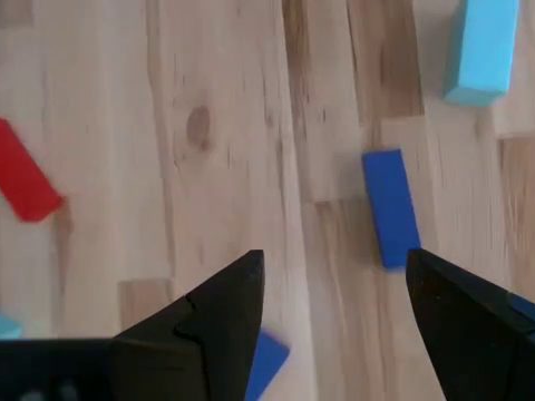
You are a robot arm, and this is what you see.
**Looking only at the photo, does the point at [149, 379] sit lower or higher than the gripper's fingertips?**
In the photo, the point at [149, 379] appears lower than the gripper's fingertips.

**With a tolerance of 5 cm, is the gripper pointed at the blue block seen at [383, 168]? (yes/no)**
Yes.

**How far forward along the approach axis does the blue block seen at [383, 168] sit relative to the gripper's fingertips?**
It's 12.4 cm.

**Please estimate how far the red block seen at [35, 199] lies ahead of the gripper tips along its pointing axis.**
Still 13.6 cm.

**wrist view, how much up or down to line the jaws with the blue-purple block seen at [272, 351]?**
11.6 cm down in the wrist view.

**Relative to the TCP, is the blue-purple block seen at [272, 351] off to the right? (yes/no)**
No.

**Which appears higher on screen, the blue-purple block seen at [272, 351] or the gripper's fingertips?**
The gripper's fingertips are higher in the image.

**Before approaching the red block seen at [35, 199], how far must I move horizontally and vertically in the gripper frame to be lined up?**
You'd move 19.8 cm to the left and 3.0 cm down.

